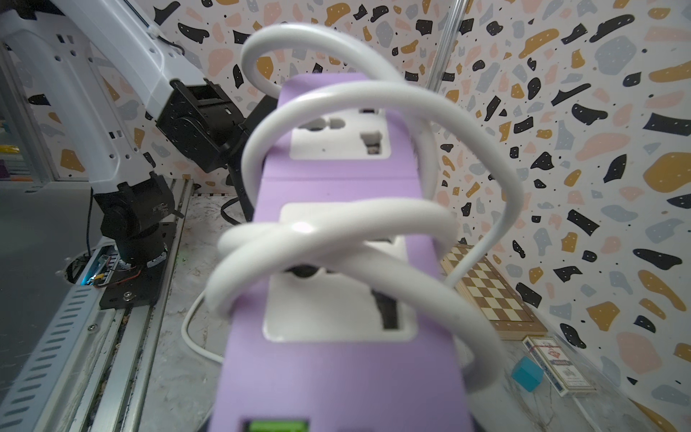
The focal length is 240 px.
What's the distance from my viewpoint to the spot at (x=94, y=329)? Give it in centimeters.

32.6cm

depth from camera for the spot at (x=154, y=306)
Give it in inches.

15.0in

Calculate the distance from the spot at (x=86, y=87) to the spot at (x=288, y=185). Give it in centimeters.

40.4cm

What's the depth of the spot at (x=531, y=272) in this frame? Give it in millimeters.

572mm

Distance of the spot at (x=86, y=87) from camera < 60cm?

yes

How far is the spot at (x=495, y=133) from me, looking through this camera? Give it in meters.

0.640m

